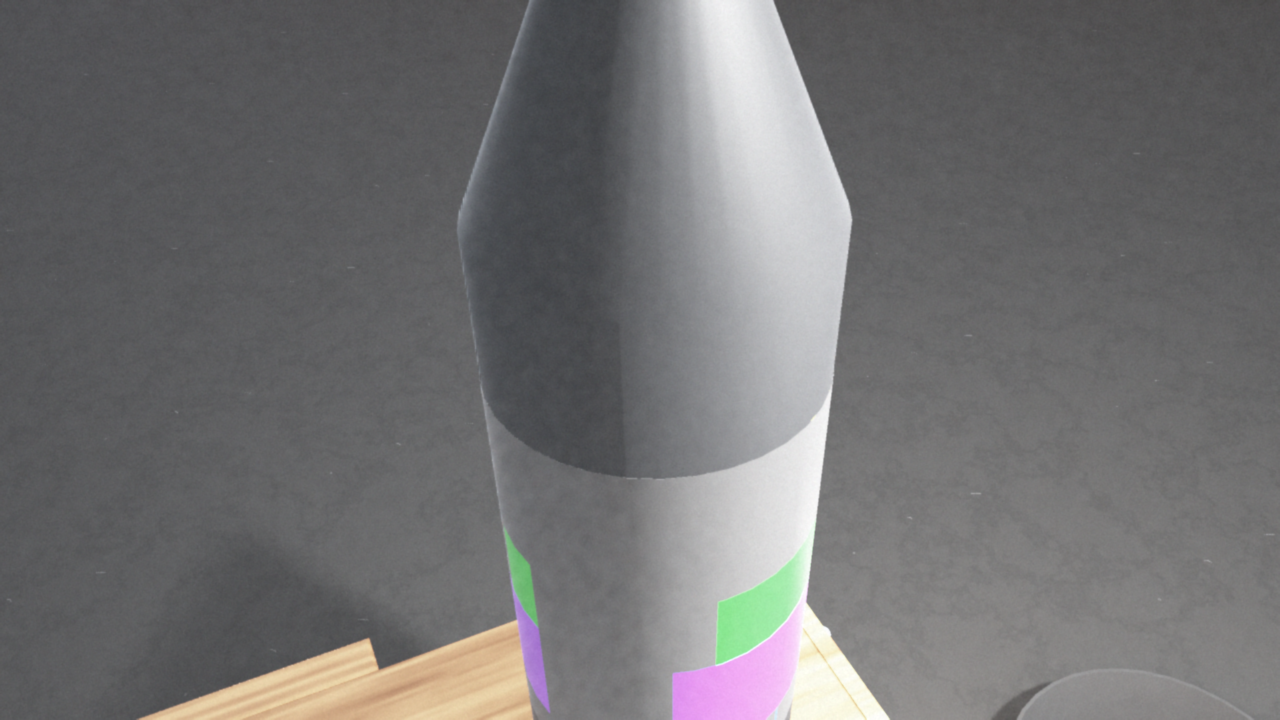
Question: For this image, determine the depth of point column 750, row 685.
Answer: 24.0 cm.

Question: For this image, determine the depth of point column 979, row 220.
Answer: 154.7 cm.

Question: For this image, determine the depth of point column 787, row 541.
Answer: 21.6 cm.

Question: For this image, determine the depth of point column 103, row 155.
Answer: 179.3 cm.

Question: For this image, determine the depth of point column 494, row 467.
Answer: 22.3 cm.

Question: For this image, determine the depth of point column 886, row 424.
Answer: 118.5 cm.

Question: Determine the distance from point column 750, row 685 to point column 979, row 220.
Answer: 142.8 cm.

